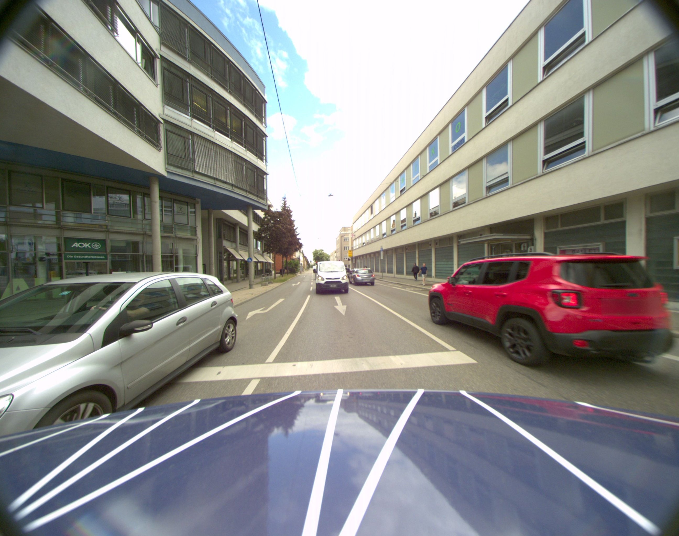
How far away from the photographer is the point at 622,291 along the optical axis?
8.54 ft

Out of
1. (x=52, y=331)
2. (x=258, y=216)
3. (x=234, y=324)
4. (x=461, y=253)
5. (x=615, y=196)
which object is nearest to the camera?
(x=52, y=331)

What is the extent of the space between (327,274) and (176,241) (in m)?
10.8

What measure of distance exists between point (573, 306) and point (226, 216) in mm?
26037

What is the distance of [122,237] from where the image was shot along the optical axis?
14065 mm

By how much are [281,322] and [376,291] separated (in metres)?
9.03

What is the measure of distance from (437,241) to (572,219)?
431 inches

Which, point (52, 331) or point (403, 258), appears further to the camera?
point (403, 258)

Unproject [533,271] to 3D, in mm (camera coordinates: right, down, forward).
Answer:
(2792, 10, 3457)

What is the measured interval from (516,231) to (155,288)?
17.7 meters

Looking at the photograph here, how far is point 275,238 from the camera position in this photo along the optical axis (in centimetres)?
3027

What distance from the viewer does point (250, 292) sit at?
58.9 ft

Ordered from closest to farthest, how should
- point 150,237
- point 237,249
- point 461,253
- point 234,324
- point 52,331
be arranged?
point 52,331
point 234,324
point 150,237
point 461,253
point 237,249

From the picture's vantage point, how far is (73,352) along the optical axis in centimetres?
204

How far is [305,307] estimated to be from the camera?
1020 cm

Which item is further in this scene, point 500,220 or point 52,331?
point 500,220

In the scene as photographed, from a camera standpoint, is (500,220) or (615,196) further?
(500,220)

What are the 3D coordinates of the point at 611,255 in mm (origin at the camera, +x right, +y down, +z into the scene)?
(9813, -556, 8653)

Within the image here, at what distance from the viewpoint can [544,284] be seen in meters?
3.32

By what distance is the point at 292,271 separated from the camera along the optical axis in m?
52.4

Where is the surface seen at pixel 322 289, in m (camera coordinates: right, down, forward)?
(-1.05, 1.11, 13.74)

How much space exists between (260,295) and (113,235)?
9068 millimetres

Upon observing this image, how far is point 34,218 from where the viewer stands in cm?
1173
